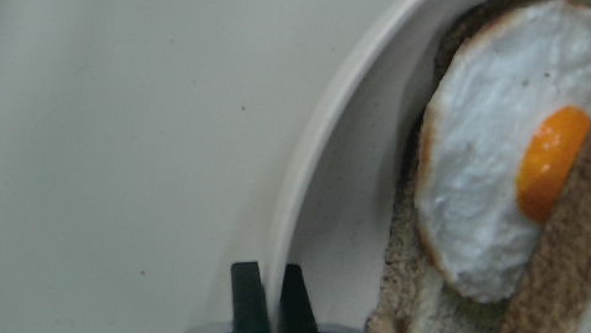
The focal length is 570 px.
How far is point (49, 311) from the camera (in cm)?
15.8
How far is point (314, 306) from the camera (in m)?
0.17
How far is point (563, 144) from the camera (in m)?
0.15
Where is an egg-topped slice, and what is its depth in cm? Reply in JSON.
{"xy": [523, 86], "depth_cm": 15.6}
